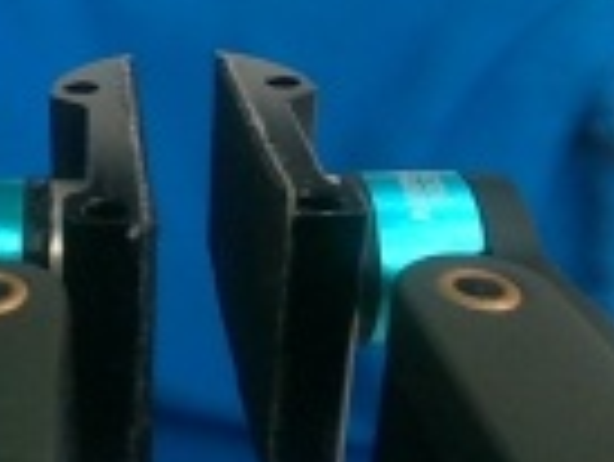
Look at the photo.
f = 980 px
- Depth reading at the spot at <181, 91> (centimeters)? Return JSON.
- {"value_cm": 21}
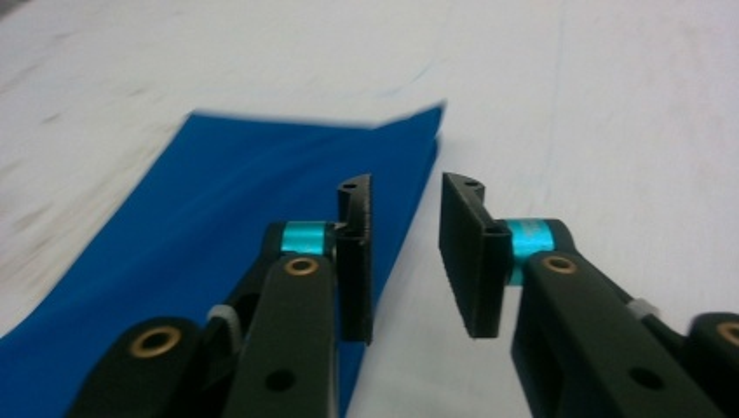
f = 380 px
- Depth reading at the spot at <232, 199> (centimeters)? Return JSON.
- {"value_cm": 19}
